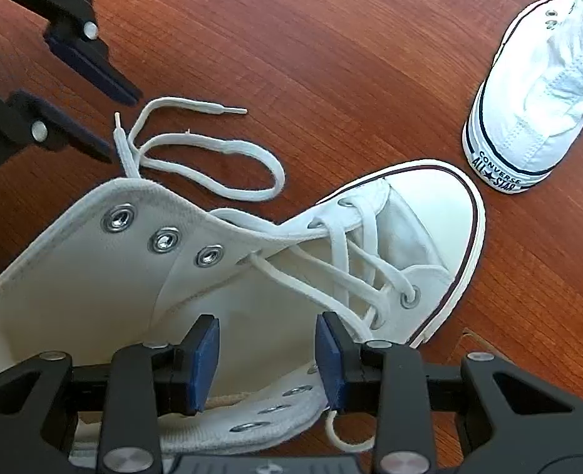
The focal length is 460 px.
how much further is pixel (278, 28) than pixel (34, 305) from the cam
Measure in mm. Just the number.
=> 201
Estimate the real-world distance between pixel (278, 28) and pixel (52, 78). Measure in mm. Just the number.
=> 170
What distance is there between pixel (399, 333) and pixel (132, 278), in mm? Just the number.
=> 127
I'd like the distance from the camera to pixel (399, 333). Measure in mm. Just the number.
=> 215
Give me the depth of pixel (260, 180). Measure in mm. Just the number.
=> 274
